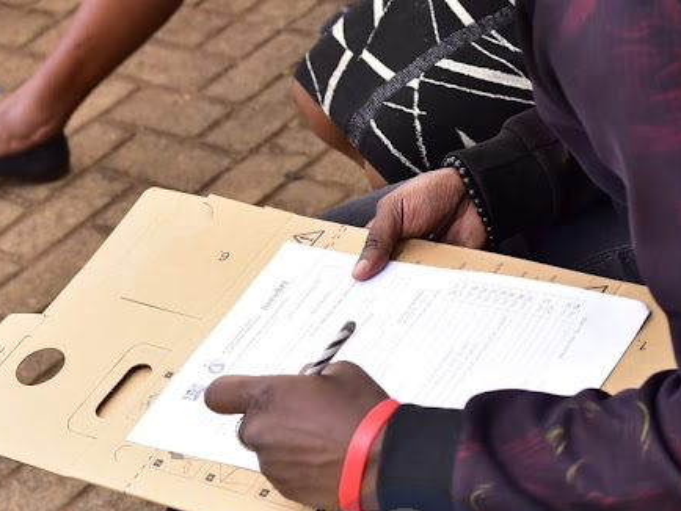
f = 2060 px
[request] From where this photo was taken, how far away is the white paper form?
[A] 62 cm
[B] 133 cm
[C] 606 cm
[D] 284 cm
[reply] B
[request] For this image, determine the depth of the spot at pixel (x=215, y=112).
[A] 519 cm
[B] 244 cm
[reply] B
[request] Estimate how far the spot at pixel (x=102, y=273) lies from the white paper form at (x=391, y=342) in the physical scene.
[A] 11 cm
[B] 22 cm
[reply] B
